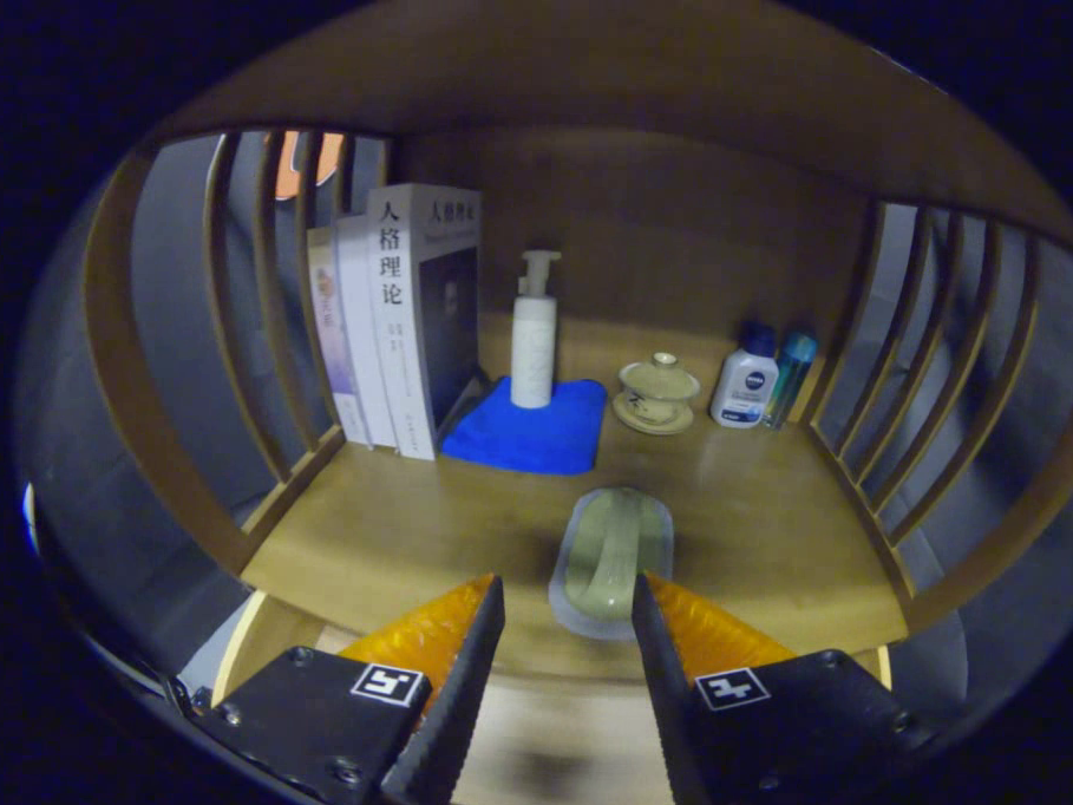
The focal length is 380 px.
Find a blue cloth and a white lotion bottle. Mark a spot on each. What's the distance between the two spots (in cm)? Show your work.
Blue cloth: pixel (509, 438), depth ≈ 33.2 cm
White lotion bottle: pixel (536, 308), depth ≈ 34.6 cm
Offset across the image ≈ 14.3 cm
Depth offset = 34.6 − 33.2 = 1.4 cm
Total distance = √(offset across the image² + depth offset²) = √(14.3² + 1.4²) = 14.4 cm
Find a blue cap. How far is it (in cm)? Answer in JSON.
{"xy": [798, 344], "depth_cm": 35.7}
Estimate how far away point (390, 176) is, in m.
0.27
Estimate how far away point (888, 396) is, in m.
0.27
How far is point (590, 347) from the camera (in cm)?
41.6
